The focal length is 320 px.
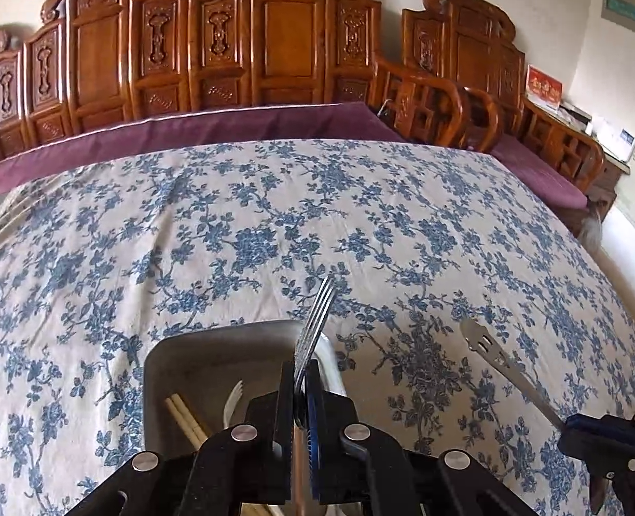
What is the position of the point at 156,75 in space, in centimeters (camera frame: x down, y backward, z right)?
(-66.4, -89.0, -54.7)

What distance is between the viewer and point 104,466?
0.508 ft

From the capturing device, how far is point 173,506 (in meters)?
0.053

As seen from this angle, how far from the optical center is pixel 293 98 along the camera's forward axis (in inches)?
42.10

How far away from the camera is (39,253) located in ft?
0.972

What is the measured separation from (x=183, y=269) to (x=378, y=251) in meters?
0.210

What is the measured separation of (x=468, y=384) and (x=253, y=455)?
23.6 cm

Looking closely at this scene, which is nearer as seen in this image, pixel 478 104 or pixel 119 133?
pixel 478 104

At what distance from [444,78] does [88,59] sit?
1.179 m

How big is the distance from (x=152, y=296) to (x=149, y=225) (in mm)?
115

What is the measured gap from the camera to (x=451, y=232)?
1.317ft

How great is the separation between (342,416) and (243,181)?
15.64 inches

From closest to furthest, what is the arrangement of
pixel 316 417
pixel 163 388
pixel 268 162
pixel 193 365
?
pixel 316 417
pixel 163 388
pixel 193 365
pixel 268 162

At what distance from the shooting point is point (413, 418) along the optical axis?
8.56 inches

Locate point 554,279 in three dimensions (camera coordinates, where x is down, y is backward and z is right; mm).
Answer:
(20, -367, 342)

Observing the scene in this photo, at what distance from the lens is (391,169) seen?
50.8 centimetres

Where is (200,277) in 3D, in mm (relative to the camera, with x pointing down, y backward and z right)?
(17, -298, -114)

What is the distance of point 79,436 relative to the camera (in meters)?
0.165

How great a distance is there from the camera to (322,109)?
1031 millimetres

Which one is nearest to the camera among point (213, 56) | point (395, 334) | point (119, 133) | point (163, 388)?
point (163, 388)

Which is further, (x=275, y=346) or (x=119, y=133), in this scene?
(x=119, y=133)

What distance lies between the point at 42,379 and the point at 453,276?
43.5 cm

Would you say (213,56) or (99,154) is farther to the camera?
(213,56)
